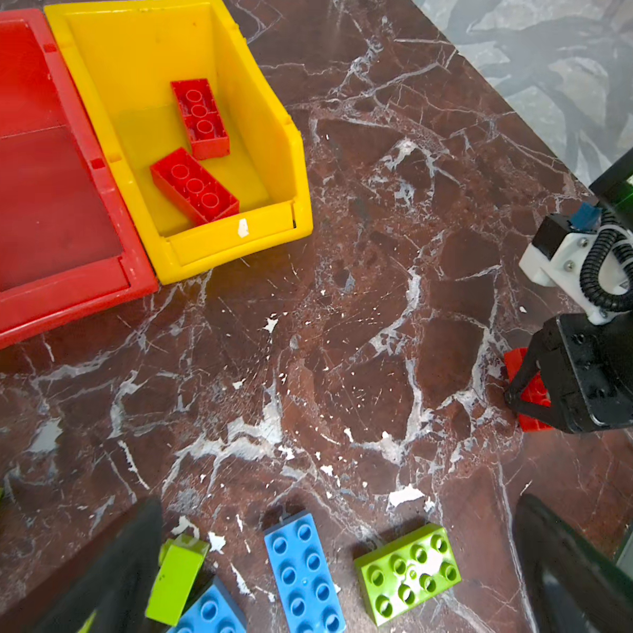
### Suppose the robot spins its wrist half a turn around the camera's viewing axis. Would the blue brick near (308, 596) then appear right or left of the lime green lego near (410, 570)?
right

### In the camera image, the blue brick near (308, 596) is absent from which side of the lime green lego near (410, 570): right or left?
right

